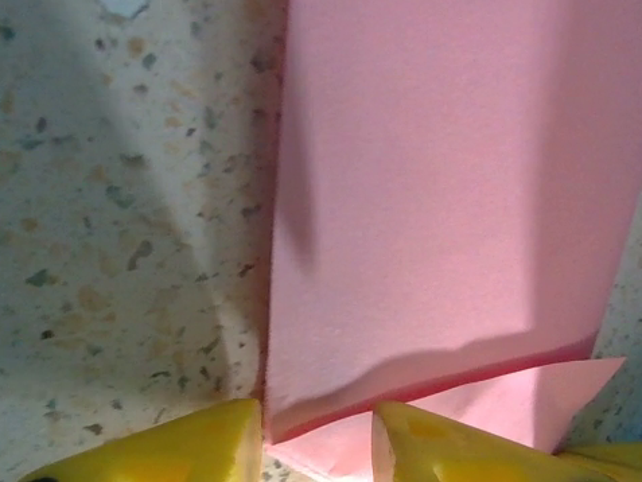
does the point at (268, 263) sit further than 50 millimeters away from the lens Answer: yes
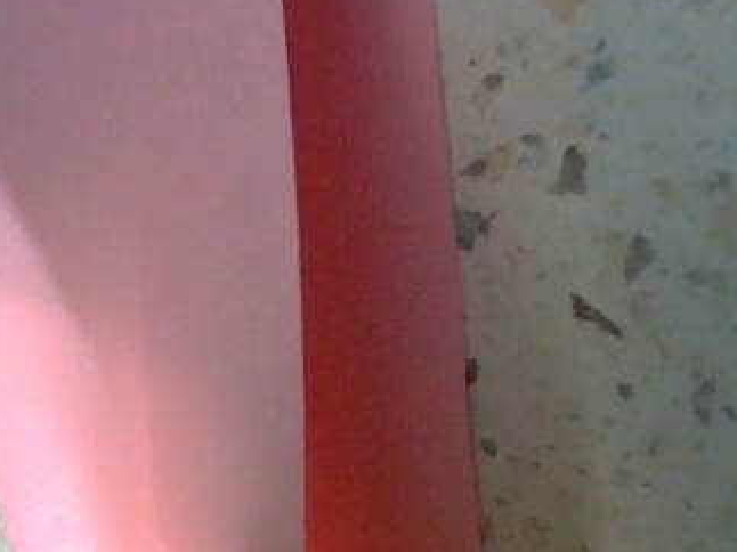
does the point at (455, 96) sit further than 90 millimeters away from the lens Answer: no
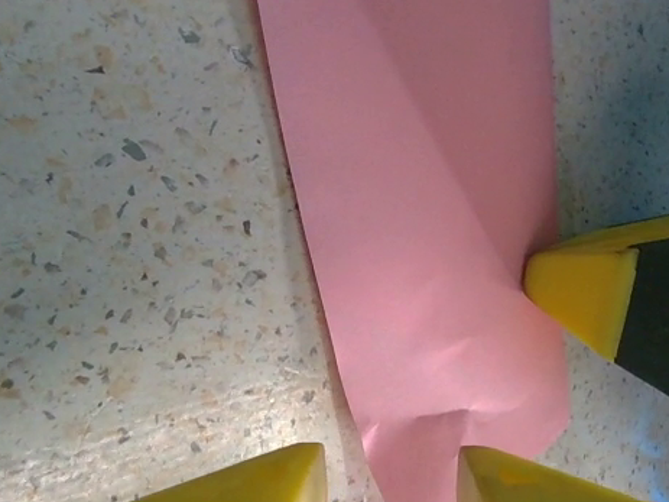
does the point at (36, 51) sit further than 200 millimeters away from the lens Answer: no
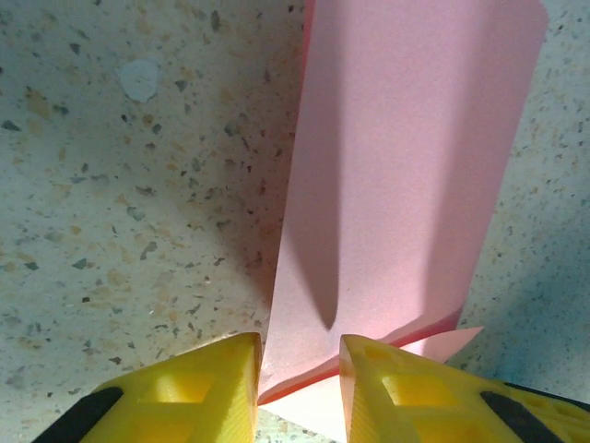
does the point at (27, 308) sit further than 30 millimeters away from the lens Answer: yes
